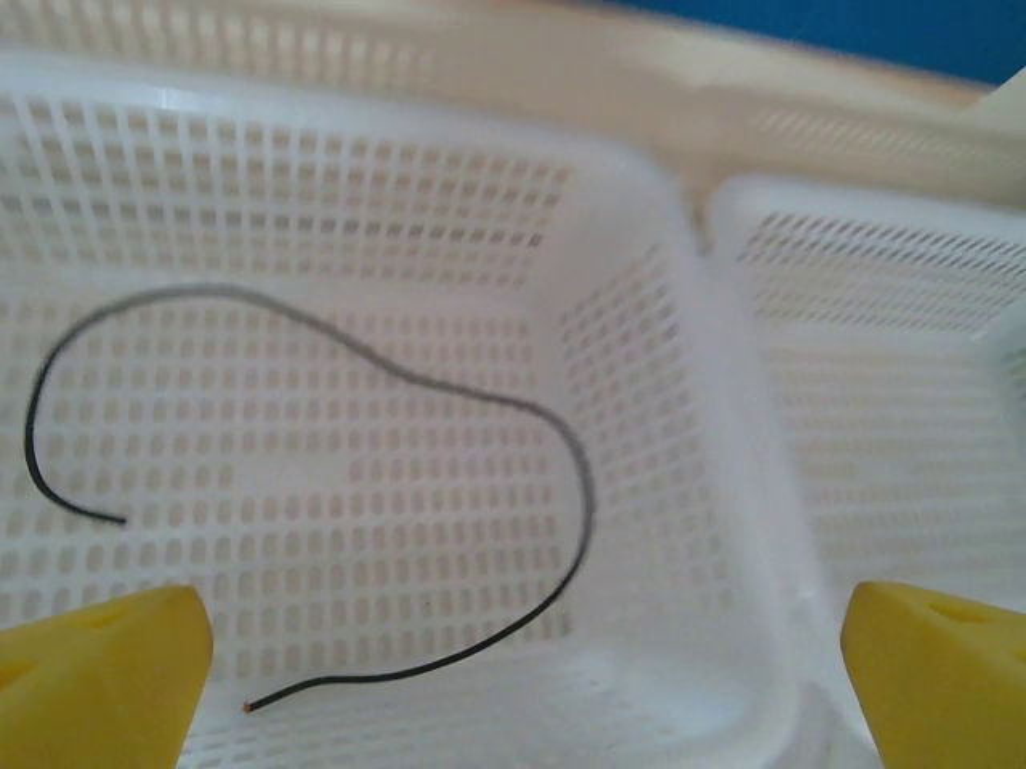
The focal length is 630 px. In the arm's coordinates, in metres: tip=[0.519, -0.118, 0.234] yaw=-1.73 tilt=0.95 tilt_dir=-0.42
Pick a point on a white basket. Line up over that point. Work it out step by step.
White basket: at (361, 521)
Spot straight below the gripper: (367, 667)
Offset right in the image ≈ -0.008 m
Offset up in the image ≈ 0.062 m
Image right, in the arm's axes = (cos(yaw), sin(yaw)) = (cos(-1.73), sin(-1.73)) = (-0.159, -0.987)
Image up, in the arm's axes = (-sin(yaw), cos(yaw)) = (0.987, -0.159)
Move = offset right * image right + offset up * image up = -0.008 * (-0.159, -0.987) + 0.062 * (0.987, -0.159) = (0.062, -0.002) m
Goal = tip + move = (0.519, -0.118) + (0.062, -0.002) = (0.581, -0.120) m
Length of the move = sqrt(0.062^2 + (-0.002)^2) = 0.062 m
Lined up before moving (within 0.02 m)? 0.062 >= 0.02, so no
